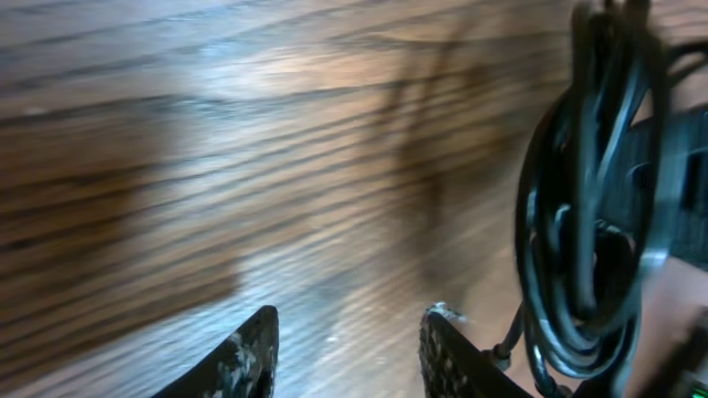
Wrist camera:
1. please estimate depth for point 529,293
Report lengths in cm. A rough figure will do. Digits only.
11
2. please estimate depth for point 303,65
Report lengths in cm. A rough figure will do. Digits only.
10
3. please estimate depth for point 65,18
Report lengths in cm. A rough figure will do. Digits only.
7
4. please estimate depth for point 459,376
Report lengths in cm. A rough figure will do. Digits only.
6
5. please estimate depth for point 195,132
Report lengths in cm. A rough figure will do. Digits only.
9
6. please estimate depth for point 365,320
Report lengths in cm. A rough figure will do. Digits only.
14
